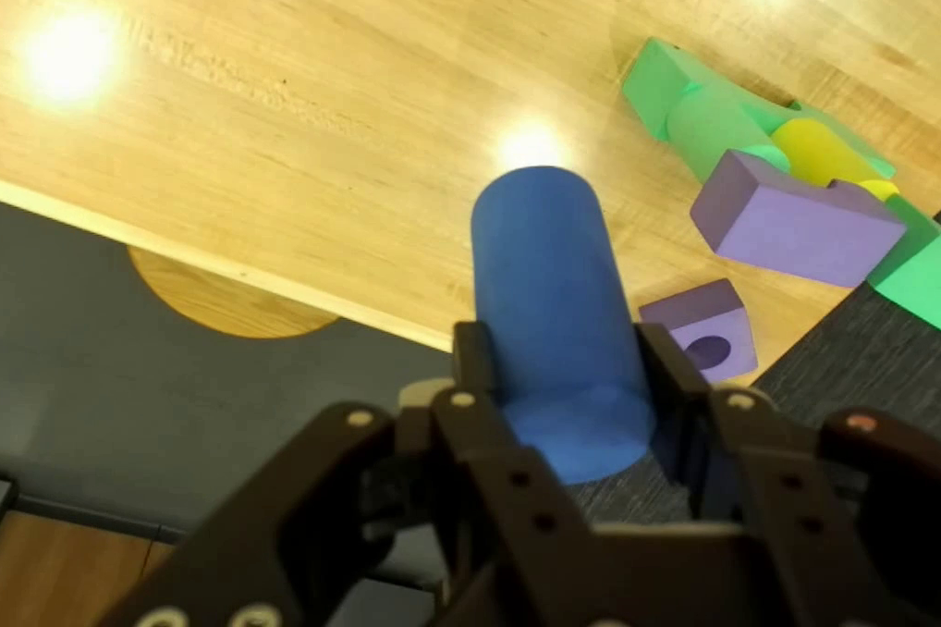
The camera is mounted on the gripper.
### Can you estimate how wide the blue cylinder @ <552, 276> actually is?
3.6 cm

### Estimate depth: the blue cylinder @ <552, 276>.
16.3 cm

